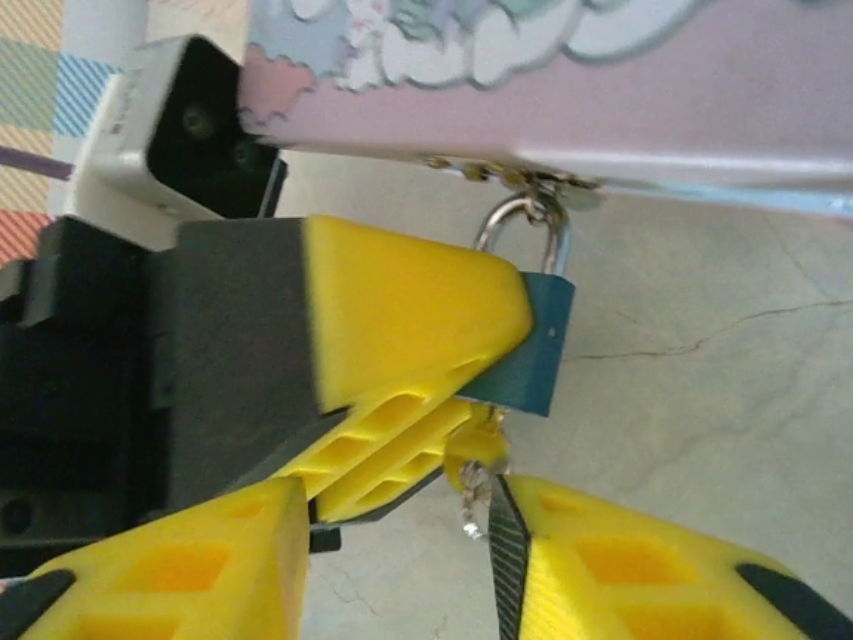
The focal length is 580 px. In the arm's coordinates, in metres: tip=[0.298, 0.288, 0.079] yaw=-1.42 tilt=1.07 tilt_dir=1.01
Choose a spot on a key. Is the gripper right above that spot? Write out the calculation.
Key: at (477, 443)
Where the gripper would land: (652, 462)
Error right in the picture ~ -0.009 m
Error up in the picture ~ 0.006 m
Picture right, in the arm's axes = (cos(yaw), sin(yaw)) = (cos(-1.42), sin(-1.42)) = (0.150, -0.989)
Picture up, in the arm's axes = (-sin(yaw), cos(yaw)) = (0.989, 0.150)
Move = error right * picture right + error up * picture up = -0.009 * (0.150, -0.989) + 0.006 * (0.989, 0.150) = (0.005, 0.010) m
Goal = tip + move = (0.298, 0.288) + (0.005, 0.010) = (0.303, 0.298) m
Distance to move = sqrt(0.005**2 + 0.010**2) = 0.011 m
Lined up (within 0.02 m)? 0.011 < 0.02, so yes
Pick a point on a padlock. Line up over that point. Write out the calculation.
Padlock: at (539, 348)
Where the gripper would land: (652, 462)
Error right in the picture ~ 0.010 m (measured parallel to the ground, though from here the point appears left of the landing spot)
Error up in the picture ~ 0.025 m
Picture right, in the arm's axes = (cos(yaw), sin(yaw)) = (cos(-1.42), sin(-1.42)) = (0.150, -0.989)
Picture up, in the arm's axes = (-sin(yaw), cos(yaw)) = (0.989, 0.150)
Move = error right * picture right + error up * picture up = 0.010 * (0.150, -0.989) + 0.025 * (0.989, 0.150) = (0.026, -0.006) m
Goal = tip + move = (0.298, 0.288) + (0.026, -0.006) = (0.324, 0.282) m
Distance to move = sqrt(0.026**2 + (-0.006)**2) = 0.027 m
Lined up before the move (within 0.02 m)? 0.027 >= 0.02, so no
